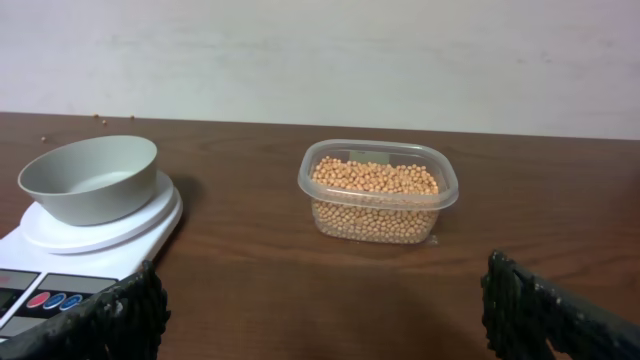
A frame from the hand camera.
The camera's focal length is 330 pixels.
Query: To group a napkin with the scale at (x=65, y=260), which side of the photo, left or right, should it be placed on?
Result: left
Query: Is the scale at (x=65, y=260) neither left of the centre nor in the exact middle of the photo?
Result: no
